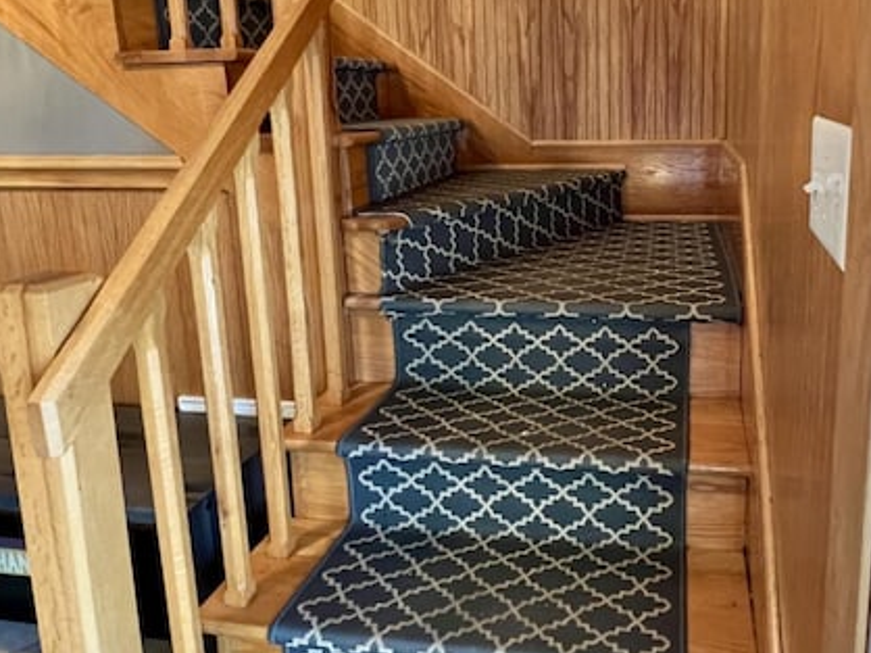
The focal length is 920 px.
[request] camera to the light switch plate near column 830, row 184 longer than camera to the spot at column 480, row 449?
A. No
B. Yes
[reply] A
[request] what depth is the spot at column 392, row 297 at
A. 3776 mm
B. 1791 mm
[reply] B
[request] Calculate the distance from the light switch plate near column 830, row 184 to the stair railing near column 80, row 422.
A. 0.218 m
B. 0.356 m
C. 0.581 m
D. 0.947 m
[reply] D
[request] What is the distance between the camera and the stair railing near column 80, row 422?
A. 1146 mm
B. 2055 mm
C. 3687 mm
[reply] A
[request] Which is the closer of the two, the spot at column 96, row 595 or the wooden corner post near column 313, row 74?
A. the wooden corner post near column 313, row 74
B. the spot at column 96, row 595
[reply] B
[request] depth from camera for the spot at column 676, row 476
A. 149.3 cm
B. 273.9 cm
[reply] A
